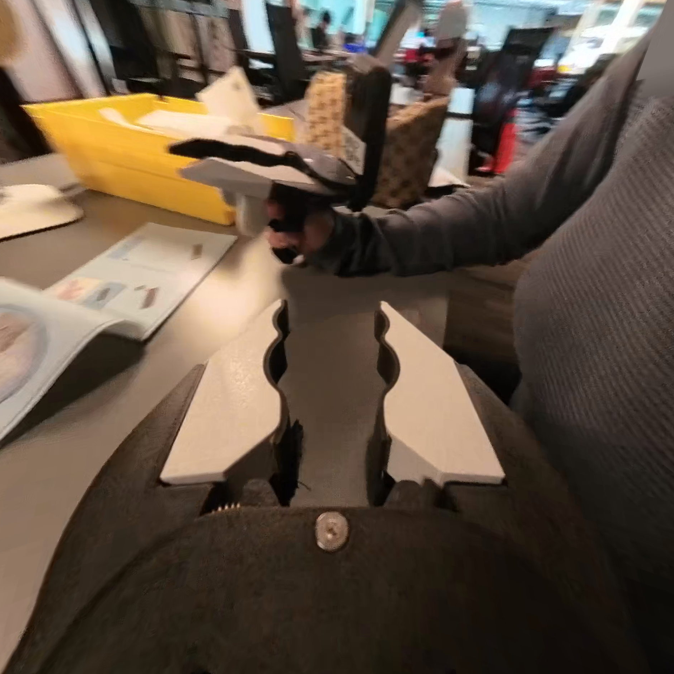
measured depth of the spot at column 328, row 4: 443.2 centimeters
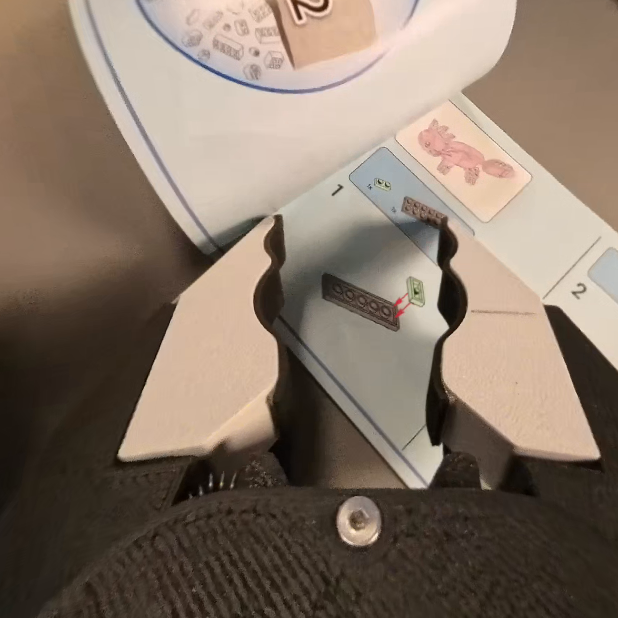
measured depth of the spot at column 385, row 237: 14.8 centimeters
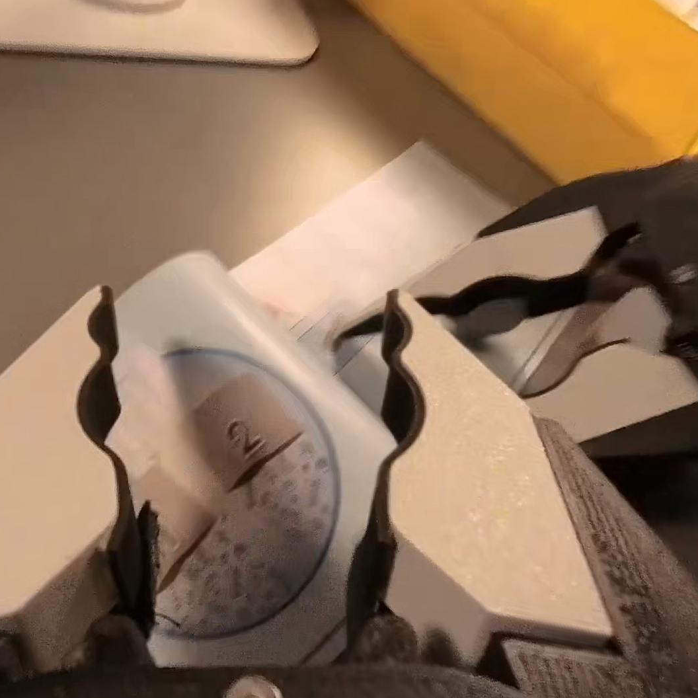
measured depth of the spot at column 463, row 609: 6.7 centimeters
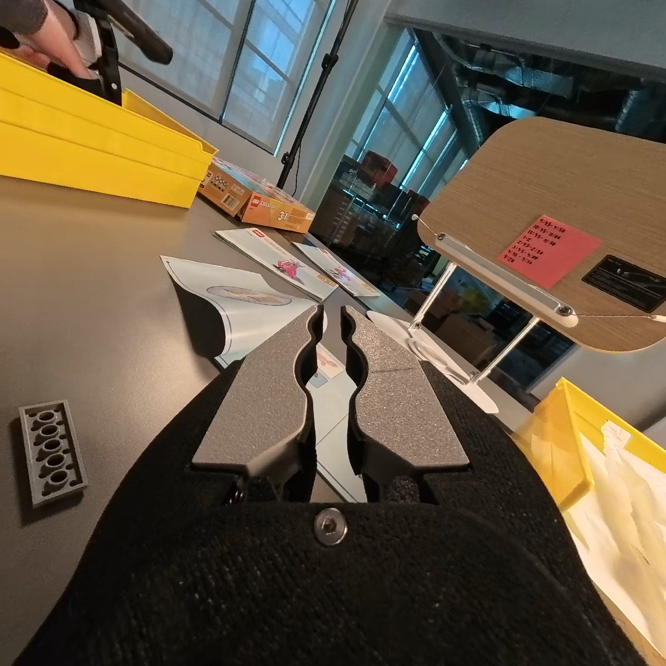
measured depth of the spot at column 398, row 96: 399.5 centimeters
